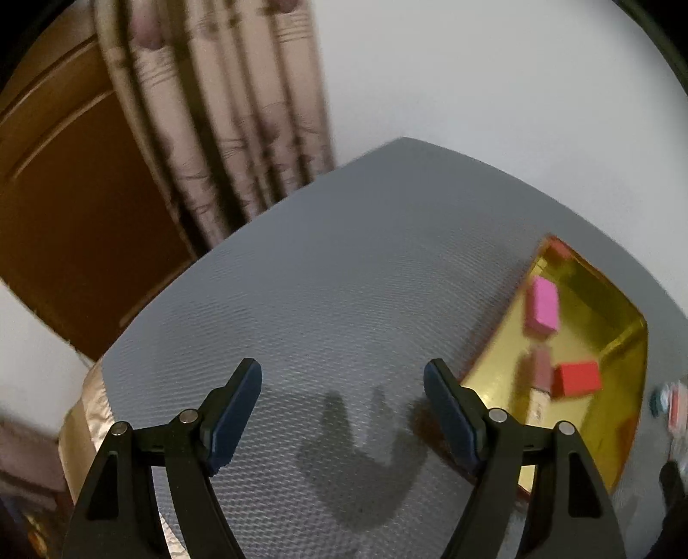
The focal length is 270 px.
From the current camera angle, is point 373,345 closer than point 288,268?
Yes

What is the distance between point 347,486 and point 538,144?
20.21 inches

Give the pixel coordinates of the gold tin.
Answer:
[619, 369]

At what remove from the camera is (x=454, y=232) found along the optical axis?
296mm

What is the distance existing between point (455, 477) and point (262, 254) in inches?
11.74

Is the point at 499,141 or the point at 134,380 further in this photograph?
the point at 499,141

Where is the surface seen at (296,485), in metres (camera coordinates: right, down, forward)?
(-0.035, 0.145, 0.156)

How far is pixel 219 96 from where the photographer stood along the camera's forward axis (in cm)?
39.8

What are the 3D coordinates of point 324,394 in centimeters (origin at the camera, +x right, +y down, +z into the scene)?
(-1.6, 8.4, 20.0)

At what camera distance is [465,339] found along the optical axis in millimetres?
215

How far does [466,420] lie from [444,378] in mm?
24

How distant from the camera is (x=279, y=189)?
68.9 centimetres

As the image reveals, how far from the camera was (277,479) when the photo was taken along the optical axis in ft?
0.520

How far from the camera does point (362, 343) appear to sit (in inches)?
8.83

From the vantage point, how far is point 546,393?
15.2cm

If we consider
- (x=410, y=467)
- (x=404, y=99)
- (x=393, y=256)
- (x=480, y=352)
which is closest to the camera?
(x=410, y=467)

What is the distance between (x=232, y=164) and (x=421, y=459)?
64.3 cm

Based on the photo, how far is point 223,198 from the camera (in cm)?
61.4
